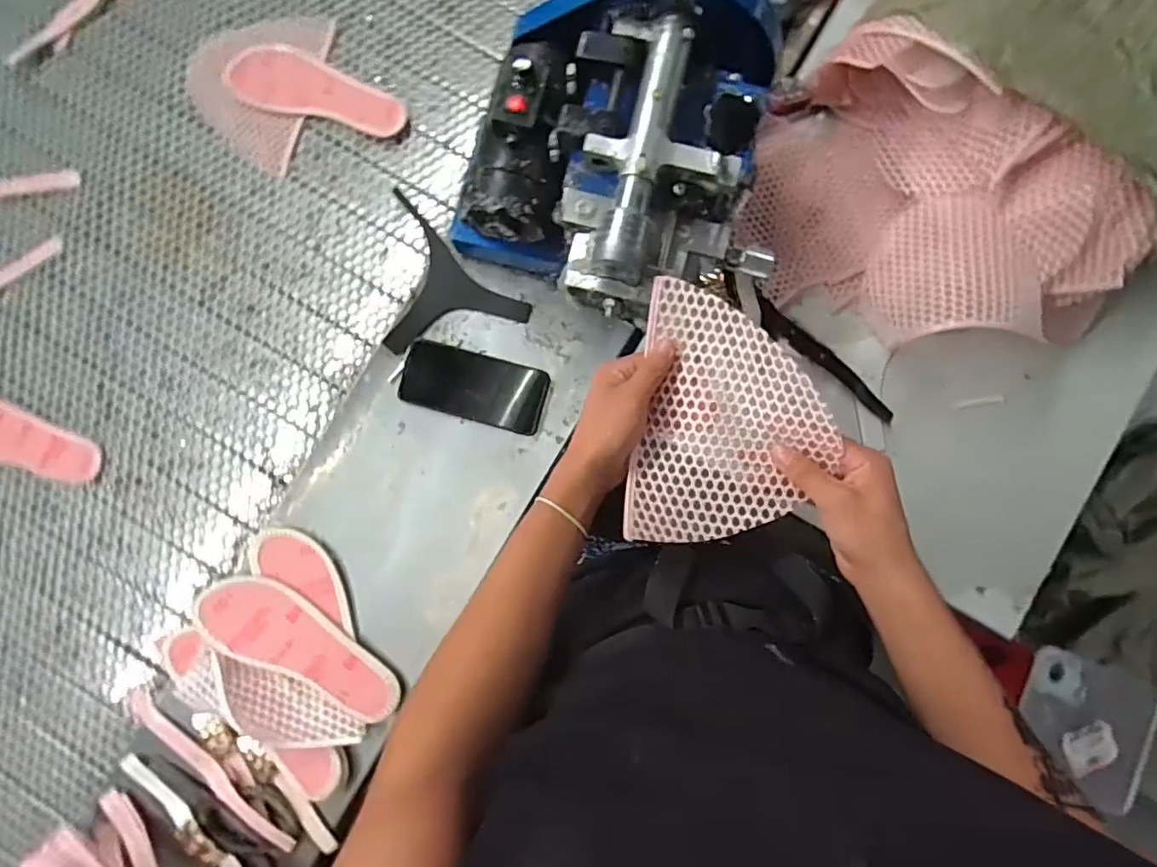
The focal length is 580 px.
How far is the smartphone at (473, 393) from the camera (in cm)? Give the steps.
Opposite edges: (402, 367), (544, 406)
Actual size across the view: about 17.3 cm
Size in pixels = sqrt((544 - 402)^2 + (406 - 367)^2) = 147 px
Distance = focal length * actual size / size in pixels = 580 * 17.3 / 147 = 68.3 cm
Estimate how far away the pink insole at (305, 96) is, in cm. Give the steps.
Opposite edges: (225, 66), (408, 112)
Actual size across the view: about 23.8 cm
Size in pixels = sqrt((408 - 225)^2 + (112 - 66)^2) = 189 px
Distance = focal length * actual size / size in pixels = 580 * 23.8 / 189 = 73.0 cm
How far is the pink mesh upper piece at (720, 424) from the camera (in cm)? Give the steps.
Opposite edges: (680, 279), (680, 543)
Actual size across the view: about 20.5 cm
Size in pixels = 543 - 279 = 264 px
Distance = focal length * actual size / size in pixels = 580 * 20.5 / 264 = 45.0 cm
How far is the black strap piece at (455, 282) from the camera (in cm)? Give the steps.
Opposite edges: (397, 187), (397, 355)
Actual size across the view: about 19.7 cm
Size in pixels = 355 - 187 = 168 px
Distance = focal length * actual size / size in pixels = 580 * 19.7 / 168 = 68.0 cm
